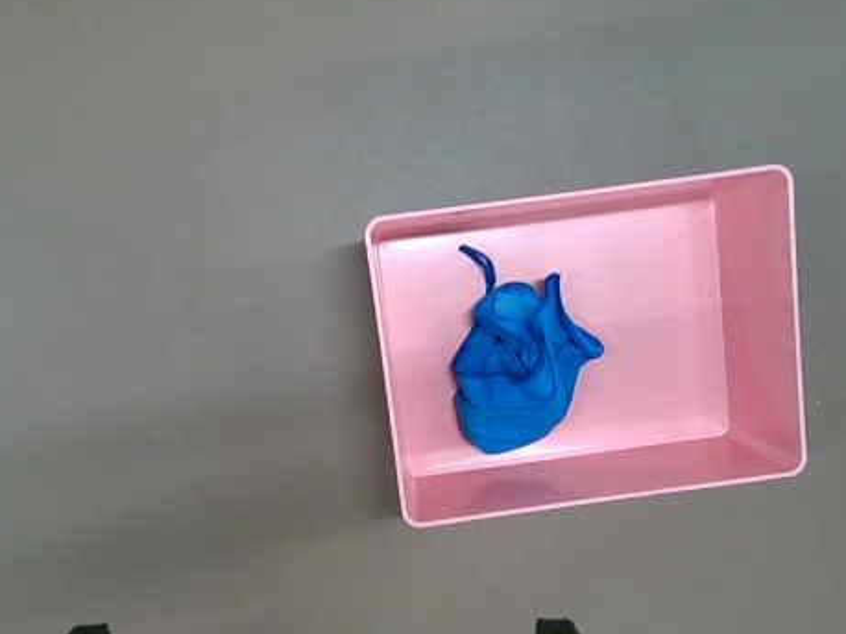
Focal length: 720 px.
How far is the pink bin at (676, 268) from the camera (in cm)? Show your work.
Real size ≈ 33.1 cm
Edge pixels: (384, 373), (797, 320)
Apparent size = √((797 − 384)² + (373 − 320)²) = 416 px
Depth = focal length × real size ÷ apparent size = 720 × 33.1 ÷ 416 = 57.3 cm
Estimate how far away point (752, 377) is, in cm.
60.3
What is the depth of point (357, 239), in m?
0.621
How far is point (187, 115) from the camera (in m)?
0.604
